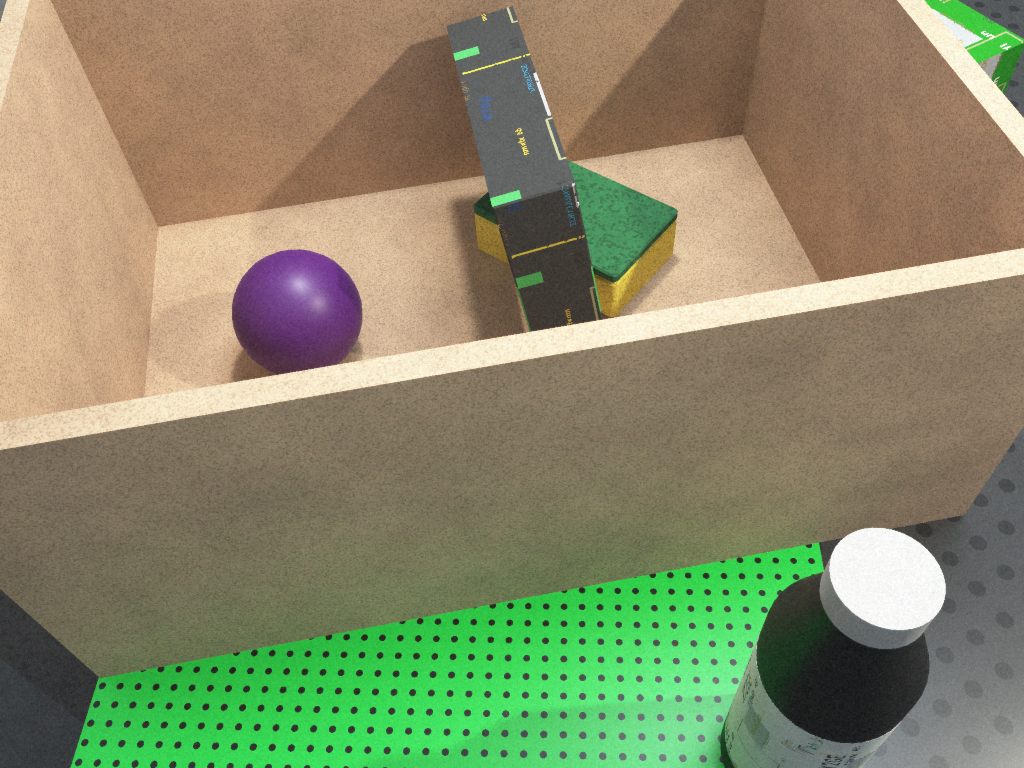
[INFO] deeper object, the bottle at (838, 658) vs the box at (525, 172): The box
[INFO] larger camera distance the point at (772, 669) or the ball at (296, 312): The ball at (296, 312)
[INFO] 3D distance between the bottle at (838, 658) and the box at (525, 172): 23.8 cm
[INFO] camera-to-point at (527, 201) distance: 39.8 cm
[INFO] camera depth of the point at (769, 480): 37.8 cm
[INFO] which nearer the point at (424, 91) or the point at (992, 517): The point at (992, 517)
